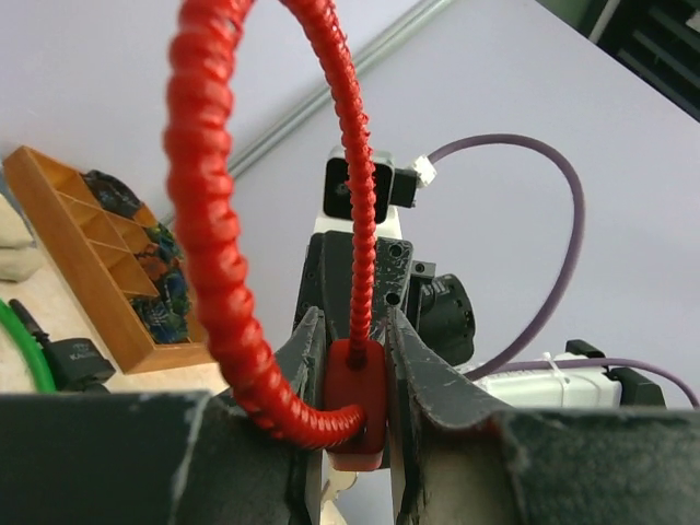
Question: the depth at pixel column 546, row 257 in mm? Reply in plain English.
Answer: From where the picture was taken, pixel column 546, row 257 is about 776 mm away.

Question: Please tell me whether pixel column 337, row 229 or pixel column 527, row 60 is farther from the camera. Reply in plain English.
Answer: Between pixel column 337, row 229 and pixel column 527, row 60, the object deeper in the scene is pixel column 527, row 60.

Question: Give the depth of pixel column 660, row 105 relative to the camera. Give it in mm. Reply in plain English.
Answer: Pixel column 660, row 105 has a depth from the camera of 789 mm.

